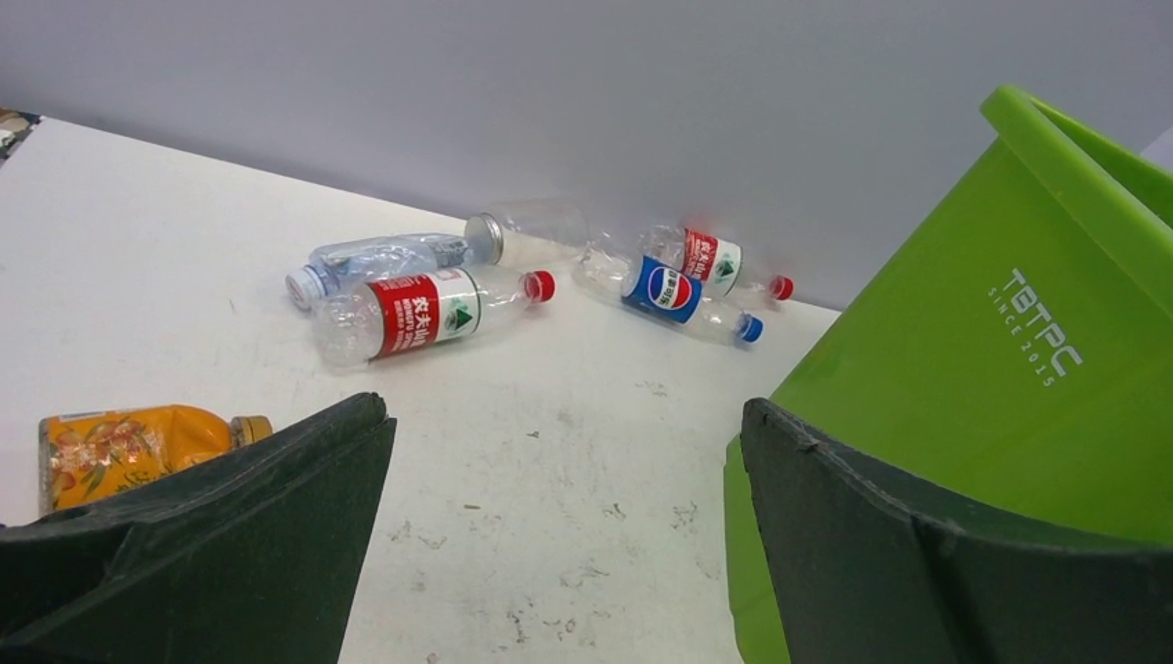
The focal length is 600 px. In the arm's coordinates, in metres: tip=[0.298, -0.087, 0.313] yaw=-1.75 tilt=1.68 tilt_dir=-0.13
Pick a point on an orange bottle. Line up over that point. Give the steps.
Orange bottle: at (111, 450)
Where the gripper would land: below the picture
Gap right in the picture ~ -0.175 m
Gap up in the picture ~ 0.096 m
Picture right, in the arm's axes = (cos(yaw), sin(yaw)) = (cos(-1.75), sin(-1.75)) = (-0.178, -0.984)
Picture up, in the arm's axes = (-sin(yaw), cos(yaw)) = (0.984, -0.178)
Move = gap right * picture right + gap up * picture up = -0.175 * (-0.178, -0.984) + 0.096 * (0.984, -0.178) = (0.126, 0.155) m
Target = tip + move = (0.298, -0.087) + (0.126, 0.155) = (0.424, 0.068) m
Length of the move = sqrt(0.126**2 + 0.155**2) = 0.200 m
Lined up already (within 0.02 m)? 0.200 >= 0.02, so no
